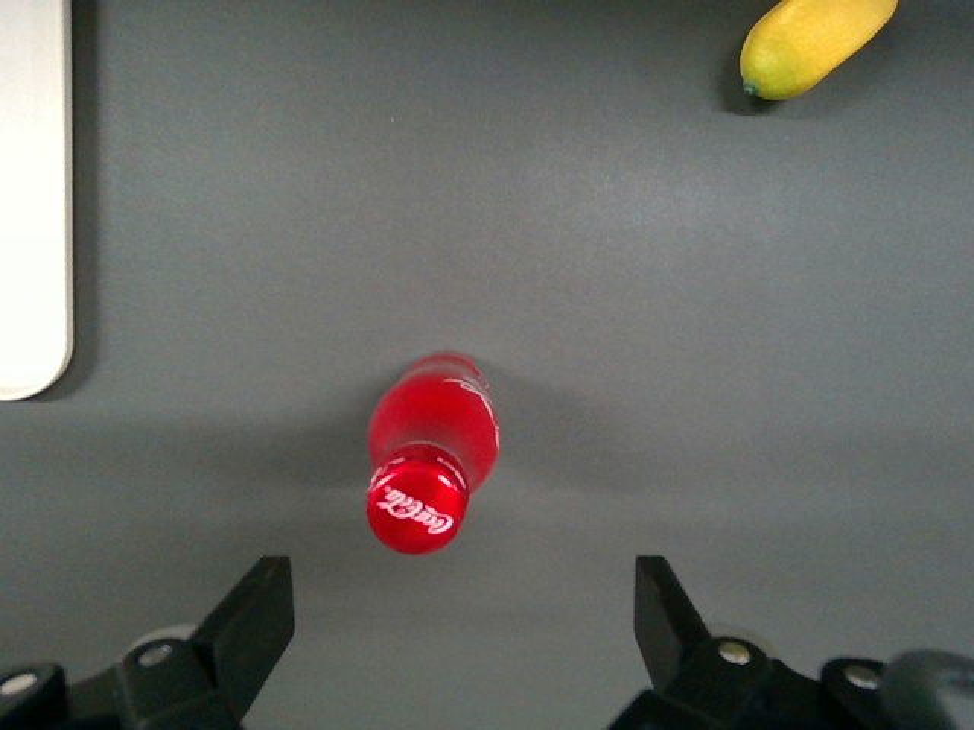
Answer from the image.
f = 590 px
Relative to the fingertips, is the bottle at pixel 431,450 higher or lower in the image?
higher
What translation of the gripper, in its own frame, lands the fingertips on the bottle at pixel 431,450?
left 8 mm, up 27 mm, forward 16 mm
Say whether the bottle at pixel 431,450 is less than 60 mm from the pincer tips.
yes
